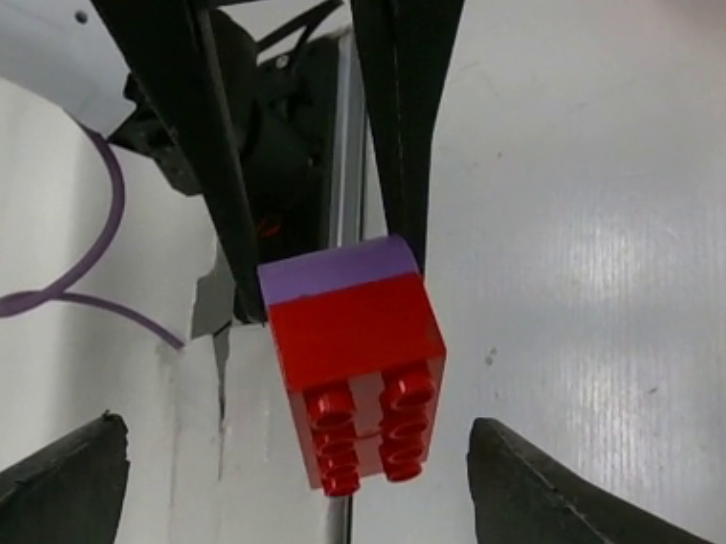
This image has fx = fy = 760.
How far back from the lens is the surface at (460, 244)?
That's 435 millimeters.

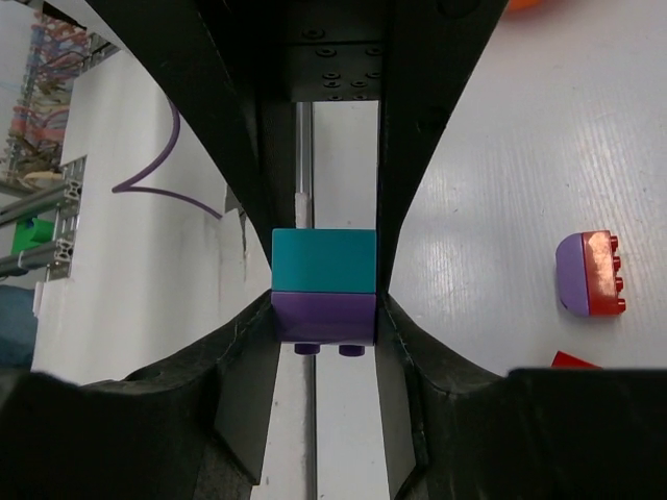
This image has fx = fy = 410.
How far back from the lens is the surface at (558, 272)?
That's 316 millimeters.

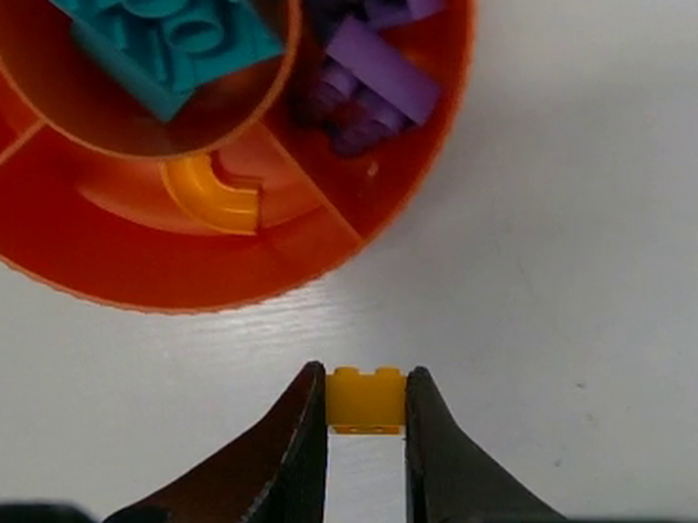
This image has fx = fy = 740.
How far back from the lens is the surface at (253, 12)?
That's 160 millimeters.

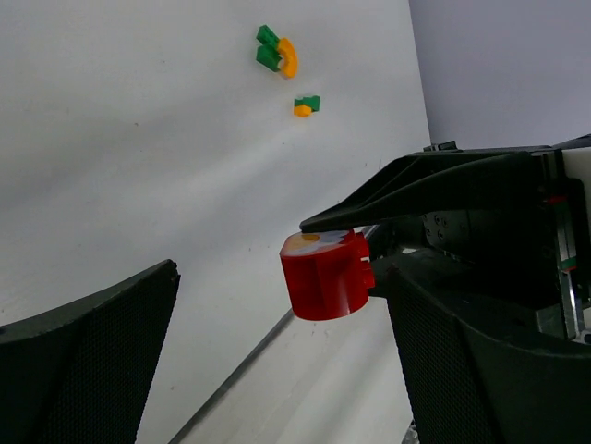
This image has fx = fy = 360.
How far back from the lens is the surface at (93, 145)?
That's 285 millimeters.

